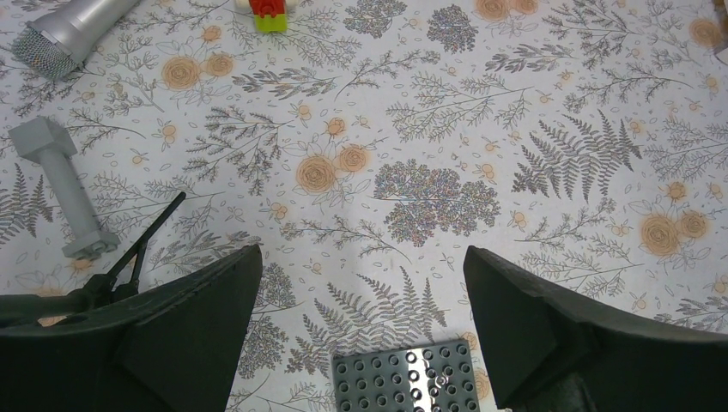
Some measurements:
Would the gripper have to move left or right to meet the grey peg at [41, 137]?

I'd say left.

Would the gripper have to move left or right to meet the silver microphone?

I'd say left.

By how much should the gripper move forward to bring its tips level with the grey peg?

18.3 centimetres or so.

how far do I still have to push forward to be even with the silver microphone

Approx. 25.8 centimetres.

